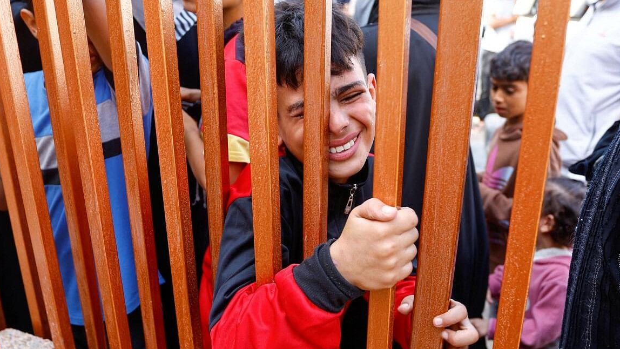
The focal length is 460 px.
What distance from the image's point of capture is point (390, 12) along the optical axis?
51 cm

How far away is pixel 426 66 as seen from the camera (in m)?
1.22

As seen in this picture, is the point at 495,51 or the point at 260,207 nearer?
the point at 260,207

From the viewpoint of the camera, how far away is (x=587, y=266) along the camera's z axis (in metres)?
0.69

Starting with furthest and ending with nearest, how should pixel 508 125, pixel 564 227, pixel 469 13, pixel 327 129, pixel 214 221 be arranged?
pixel 508 125, pixel 564 227, pixel 214 221, pixel 327 129, pixel 469 13

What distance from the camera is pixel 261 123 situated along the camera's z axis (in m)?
0.63

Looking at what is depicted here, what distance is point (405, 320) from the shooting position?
855mm

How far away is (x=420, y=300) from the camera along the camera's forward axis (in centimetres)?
60

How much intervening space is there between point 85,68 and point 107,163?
1.28 feet

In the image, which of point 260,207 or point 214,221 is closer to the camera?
point 260,207

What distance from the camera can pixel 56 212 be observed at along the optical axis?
1.24 meters

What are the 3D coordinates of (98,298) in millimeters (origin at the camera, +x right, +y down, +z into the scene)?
(-474, 277, 1018)

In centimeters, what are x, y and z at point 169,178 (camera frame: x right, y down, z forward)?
(-23, 1, 75)

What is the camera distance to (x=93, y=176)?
0.82m

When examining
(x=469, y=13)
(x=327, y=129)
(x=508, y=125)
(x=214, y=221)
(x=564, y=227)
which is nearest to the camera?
(x=469, y=13)

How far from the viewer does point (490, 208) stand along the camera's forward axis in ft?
5.91

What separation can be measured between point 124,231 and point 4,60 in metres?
0.50

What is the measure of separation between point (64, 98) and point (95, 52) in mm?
333

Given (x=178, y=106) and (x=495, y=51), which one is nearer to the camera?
(x=178, y=106)

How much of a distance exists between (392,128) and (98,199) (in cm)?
57

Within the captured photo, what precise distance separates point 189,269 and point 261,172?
0.90 ft

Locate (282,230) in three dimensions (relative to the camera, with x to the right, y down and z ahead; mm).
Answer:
(-49, 99, 798)

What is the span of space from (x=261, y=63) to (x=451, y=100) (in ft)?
0.82
